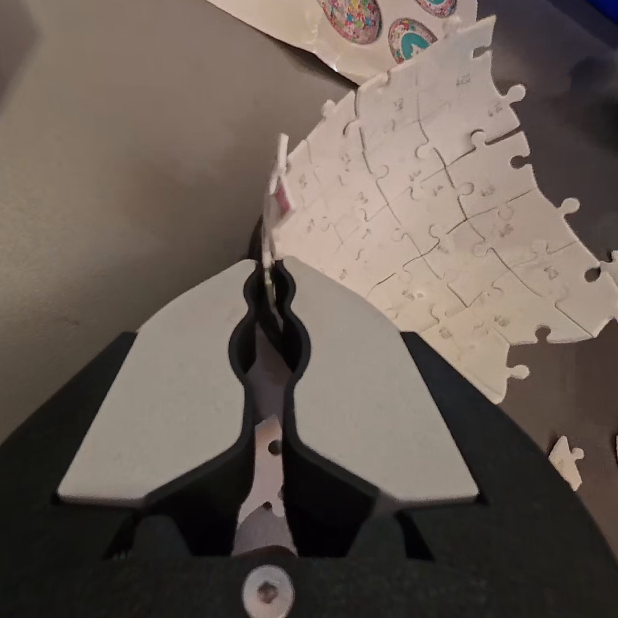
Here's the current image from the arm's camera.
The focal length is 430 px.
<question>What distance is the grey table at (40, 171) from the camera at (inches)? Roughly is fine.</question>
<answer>~5 inches</answer>
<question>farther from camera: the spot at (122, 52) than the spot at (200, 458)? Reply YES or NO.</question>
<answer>YES</answer>
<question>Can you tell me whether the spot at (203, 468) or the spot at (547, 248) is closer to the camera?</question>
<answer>the spot at (203, 468)</answer>
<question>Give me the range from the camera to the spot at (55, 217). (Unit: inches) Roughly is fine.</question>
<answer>~5 inches</answer>
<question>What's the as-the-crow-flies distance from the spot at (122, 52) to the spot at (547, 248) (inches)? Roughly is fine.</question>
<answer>~7 inches</answer>
